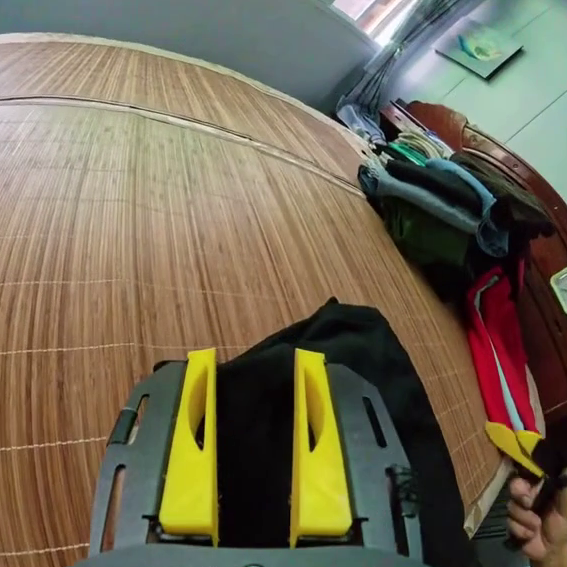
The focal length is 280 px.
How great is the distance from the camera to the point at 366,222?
0.73 metres

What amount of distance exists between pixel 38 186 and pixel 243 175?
33.7cm

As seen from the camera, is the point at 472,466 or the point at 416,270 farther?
the point at 416,270

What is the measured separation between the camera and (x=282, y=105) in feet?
3.70

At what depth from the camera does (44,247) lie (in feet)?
0.72

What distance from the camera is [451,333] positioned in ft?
2.29

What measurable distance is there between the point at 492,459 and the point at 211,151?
0.91 m

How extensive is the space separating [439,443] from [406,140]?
1.30 meters

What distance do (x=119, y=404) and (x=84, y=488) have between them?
2.78 inches

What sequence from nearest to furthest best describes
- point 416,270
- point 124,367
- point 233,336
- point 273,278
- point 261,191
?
point 124,367 → point 233,336 → point 273,278 → point 261,191 → point 416,270

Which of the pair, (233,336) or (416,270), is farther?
(416,270)

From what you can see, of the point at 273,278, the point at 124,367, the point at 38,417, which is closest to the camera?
the point at 38,417

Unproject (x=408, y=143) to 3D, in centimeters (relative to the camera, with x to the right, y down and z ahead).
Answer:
(56.4, -66.0, 118.8)

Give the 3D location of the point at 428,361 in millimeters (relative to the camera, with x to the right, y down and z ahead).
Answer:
(299, 142, 524)

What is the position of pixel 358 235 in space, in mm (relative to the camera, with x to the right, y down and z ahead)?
(170, -114, 649)

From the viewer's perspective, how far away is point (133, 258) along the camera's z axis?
0.27 metres

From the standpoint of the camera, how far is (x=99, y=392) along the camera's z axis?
177 millimetres

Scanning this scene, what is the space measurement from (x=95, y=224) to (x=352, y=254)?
0.45 meters

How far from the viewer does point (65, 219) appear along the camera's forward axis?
0.25m

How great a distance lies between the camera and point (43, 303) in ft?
0.63

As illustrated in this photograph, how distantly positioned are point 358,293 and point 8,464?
1.674ft

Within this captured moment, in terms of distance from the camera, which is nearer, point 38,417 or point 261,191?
point 38,417

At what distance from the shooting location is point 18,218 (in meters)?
0.22
